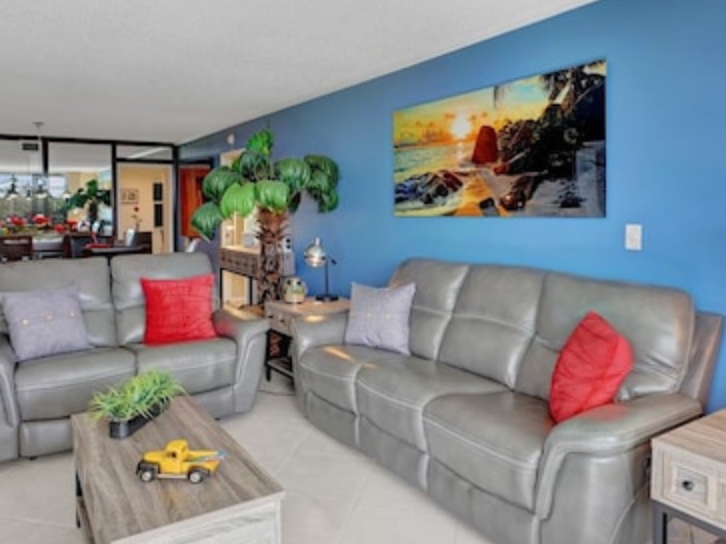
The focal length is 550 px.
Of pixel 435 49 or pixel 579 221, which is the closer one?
pixel 579 221

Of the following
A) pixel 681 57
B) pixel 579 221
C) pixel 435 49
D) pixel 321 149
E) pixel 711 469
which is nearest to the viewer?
pixel 711 469

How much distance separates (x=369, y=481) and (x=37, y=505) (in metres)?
1.51

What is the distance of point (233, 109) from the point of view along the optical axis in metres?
5.69

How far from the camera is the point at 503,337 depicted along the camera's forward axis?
9.42 ft

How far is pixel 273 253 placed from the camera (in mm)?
4561

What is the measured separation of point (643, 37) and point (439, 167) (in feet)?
4.84

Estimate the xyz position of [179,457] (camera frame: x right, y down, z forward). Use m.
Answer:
(-0.63, 0.62, 1.92)

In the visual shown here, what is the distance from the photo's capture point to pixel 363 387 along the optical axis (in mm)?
2887

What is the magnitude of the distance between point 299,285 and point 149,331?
3.65 feet

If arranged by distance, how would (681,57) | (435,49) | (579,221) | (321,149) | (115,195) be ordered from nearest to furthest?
1. (681,57)
2. (579,221)
3. (435,49)
4. (321,149)
5. (115,195)

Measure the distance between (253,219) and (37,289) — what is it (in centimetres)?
324

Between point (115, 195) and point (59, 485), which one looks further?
point (115, 195)

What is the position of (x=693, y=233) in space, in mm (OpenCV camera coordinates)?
(1457, -184, 2462)

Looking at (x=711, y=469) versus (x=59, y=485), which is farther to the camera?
(x=59, y=485)

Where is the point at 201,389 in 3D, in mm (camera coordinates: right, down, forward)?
(-987, 691, 3398)

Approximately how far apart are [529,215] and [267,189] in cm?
201

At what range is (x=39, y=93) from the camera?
4786mm

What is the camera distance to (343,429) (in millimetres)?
3119

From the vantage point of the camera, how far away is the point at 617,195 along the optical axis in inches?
108

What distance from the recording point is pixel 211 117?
20.3 ft

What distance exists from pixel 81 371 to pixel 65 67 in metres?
2.33

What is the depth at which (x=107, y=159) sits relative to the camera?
8659 mm
